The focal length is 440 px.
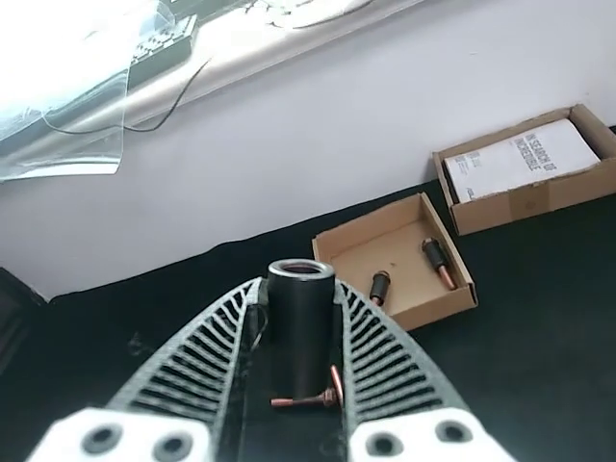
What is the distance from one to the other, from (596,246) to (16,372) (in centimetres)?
83.6

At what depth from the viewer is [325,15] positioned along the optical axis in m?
0.44

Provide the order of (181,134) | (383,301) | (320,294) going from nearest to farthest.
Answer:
(320,294), (383,301), (181,134)

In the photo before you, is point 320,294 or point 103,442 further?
point 320,294

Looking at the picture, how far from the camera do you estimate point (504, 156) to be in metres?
0.52

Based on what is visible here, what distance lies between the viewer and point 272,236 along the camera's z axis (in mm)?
666

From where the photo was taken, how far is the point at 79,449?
71mm

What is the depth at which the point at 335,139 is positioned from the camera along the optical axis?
568mm

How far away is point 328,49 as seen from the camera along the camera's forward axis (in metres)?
0.49

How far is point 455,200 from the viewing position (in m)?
0.52

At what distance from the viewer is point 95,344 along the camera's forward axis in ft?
2.20

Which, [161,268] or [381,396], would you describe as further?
[161,268]

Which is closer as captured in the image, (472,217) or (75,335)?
(472,217)

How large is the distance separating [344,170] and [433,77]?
16.3 centimetres

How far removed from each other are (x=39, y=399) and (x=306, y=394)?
2.185 feet

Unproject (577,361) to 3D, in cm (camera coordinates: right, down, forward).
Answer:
(23.2, 11.6, 37.3)

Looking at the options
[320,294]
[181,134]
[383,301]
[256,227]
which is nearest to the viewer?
[320,294]

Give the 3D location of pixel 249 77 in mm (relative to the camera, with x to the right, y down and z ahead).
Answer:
(-65, -173, 516)

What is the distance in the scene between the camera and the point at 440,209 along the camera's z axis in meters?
0.56

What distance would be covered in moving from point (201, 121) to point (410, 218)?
29.2 cm

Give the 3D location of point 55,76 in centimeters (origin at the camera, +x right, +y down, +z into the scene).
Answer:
(-33.1, -19.7, 58.3)

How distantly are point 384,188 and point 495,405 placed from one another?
320 mm

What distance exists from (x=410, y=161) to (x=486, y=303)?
0.720 ft
